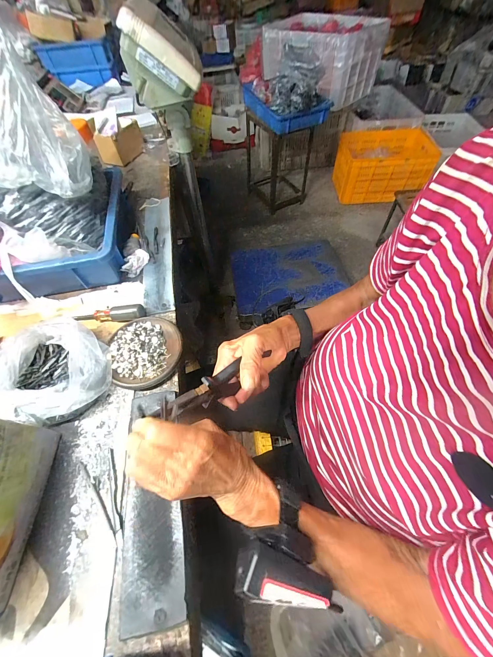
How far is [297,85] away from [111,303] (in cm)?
119.0

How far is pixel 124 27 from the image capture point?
43.3 centimetres

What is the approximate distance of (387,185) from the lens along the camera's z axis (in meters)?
1.51

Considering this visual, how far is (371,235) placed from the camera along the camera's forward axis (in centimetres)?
141.4

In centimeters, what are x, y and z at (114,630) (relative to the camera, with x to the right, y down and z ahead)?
(-11.6, 26.5, 22.9)

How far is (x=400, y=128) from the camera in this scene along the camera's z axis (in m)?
1.56

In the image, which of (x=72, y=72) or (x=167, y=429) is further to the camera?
(x=72, y=72)

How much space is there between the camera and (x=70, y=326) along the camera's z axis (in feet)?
1.22

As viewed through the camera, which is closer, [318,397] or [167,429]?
[167,429]

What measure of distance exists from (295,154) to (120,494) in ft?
7.03

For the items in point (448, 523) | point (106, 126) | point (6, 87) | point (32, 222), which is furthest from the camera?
point (106, 126)

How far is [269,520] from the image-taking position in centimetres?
23.5

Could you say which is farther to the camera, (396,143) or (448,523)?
(396,143)

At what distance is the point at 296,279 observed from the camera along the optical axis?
1.15 meters

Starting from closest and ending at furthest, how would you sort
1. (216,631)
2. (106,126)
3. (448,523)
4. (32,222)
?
1. (448,523)
2. (32,222)
3. (216,631)
4. (106,126)

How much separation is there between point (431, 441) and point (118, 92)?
1.45 metres

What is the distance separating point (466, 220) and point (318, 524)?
0.28m

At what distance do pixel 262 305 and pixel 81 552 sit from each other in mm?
903

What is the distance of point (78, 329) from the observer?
373 mm

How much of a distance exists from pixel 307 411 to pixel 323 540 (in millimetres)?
152

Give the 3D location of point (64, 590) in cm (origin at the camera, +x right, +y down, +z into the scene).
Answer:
(-17.5, 25.2, 25.0)

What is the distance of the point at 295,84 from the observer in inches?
41.18

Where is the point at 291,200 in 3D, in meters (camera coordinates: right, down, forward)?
(0.283, -0.807, 1.639)
